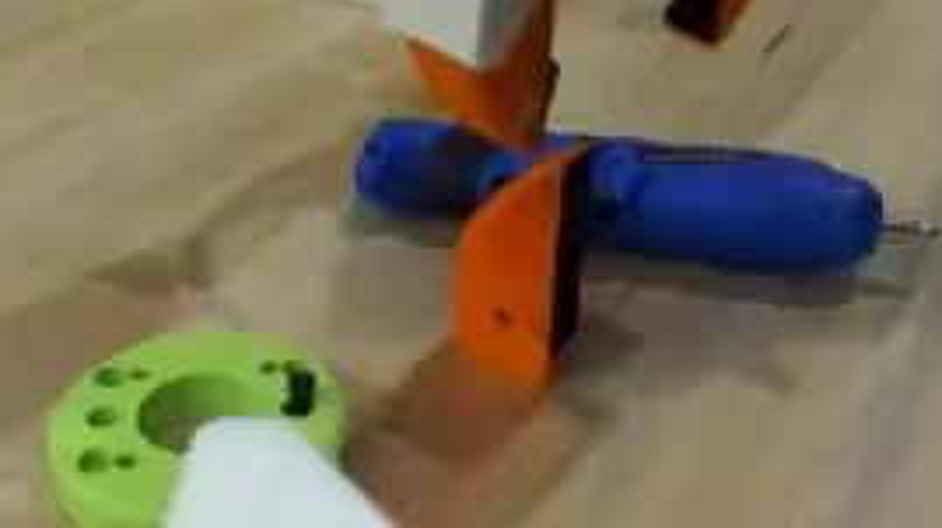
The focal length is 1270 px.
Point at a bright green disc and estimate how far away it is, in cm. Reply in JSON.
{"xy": [194, 375], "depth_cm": 40.1}
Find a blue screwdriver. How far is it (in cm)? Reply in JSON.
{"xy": [709, 204], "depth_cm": 47.9}
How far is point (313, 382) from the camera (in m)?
0.402
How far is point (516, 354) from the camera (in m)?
0.435
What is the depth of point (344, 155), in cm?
55.9
